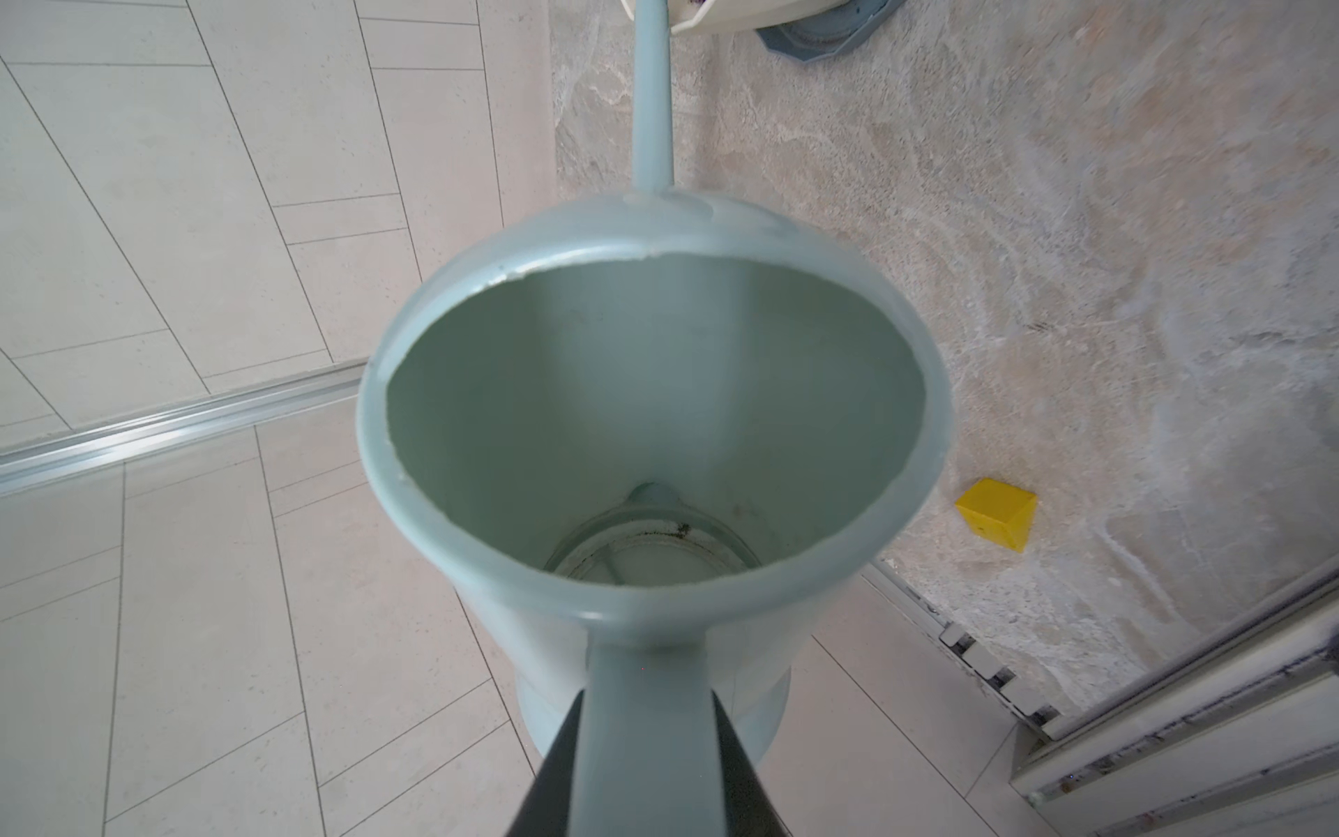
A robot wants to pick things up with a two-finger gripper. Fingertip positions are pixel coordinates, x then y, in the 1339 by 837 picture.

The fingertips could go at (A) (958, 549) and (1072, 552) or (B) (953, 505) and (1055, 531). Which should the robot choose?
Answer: B

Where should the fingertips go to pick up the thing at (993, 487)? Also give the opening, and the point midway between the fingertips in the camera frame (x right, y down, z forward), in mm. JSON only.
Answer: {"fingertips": [[954, 494], [1046, 531]], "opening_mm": 50, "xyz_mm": [216, 42, 291]}

